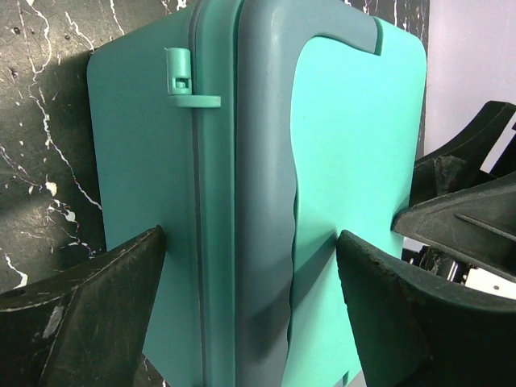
* **the small latch at pixel x=181, y=97 left/right of gripper:** left
* **the small latch at pixel x=181, y=97 forward offset from fingertips along the approach axis (mm):** 11
